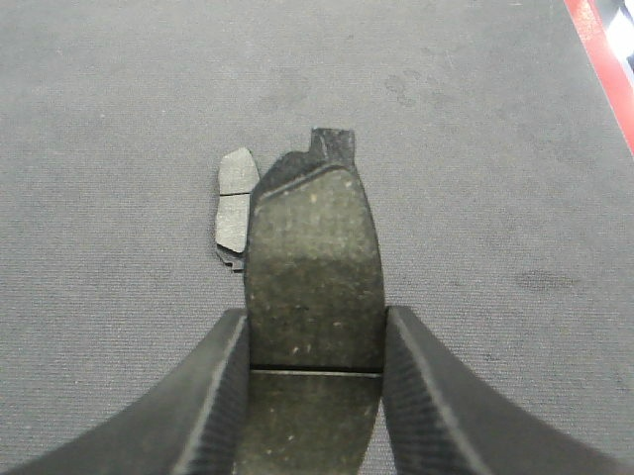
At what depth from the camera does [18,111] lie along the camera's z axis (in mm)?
459

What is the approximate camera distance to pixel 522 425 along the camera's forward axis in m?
0.072

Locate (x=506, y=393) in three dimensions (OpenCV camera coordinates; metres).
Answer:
(0.123, 0.110, 0.315)

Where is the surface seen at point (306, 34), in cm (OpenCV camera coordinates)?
(-0.9, -19.8, 51.5)

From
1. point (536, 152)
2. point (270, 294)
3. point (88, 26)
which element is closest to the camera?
point (270, 294)

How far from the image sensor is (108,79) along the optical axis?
480 mm

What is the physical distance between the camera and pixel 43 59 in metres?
0.499

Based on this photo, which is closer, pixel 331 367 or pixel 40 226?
pixel 331 367

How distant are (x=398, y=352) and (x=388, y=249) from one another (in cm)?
26.6

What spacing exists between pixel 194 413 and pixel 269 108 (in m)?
0.403

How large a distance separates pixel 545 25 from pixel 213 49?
0.345m

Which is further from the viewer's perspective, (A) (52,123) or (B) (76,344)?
(A) (52,123)

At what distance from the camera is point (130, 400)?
1.036 feet

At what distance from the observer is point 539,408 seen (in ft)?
1.013

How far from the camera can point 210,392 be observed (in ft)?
0.268

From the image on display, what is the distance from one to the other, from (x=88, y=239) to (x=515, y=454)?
37.5 centimetres

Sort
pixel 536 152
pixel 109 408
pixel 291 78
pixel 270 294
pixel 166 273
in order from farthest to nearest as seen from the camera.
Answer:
pixel 291 78 → pixel 536 152 → pixel 166 273 → pixel 109 408 → pixel 270 294

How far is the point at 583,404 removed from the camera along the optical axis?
0.309m

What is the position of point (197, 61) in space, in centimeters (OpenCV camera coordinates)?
(-11.8, -16.2, 49.4)

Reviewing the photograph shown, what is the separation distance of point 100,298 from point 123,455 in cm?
31.7

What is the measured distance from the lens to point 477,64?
0.480 m

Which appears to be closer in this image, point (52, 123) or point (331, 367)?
point (331, 367)

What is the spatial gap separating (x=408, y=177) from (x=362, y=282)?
0.300 meters
